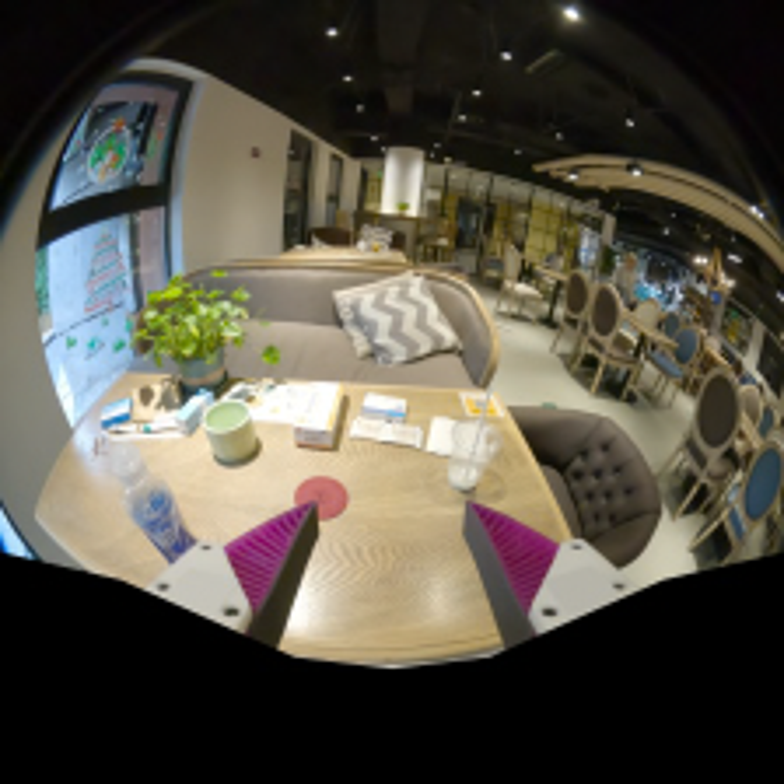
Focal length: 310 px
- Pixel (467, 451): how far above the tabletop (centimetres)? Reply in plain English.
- Pixel (467, 451) is 9.0 cm above the tabletop.
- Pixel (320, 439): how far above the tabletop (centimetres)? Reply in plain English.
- Measured up from the tabletop, pixel (320, 439) is at 2.5 cm.
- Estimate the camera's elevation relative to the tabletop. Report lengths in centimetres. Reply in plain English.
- The camera is 42.5 cm above the tabletop.
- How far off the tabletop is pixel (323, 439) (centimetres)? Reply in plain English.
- Measured up from the tabletop, pixel (323, 439) is at 2.6 cm.
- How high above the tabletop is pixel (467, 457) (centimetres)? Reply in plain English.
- Relative to the tabletop, the height of pixel (467, 457) is 8.0 cm.
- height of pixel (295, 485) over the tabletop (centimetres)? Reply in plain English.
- Measured up from the tabletop, pixel (295, 485) is at 0.0 cm.
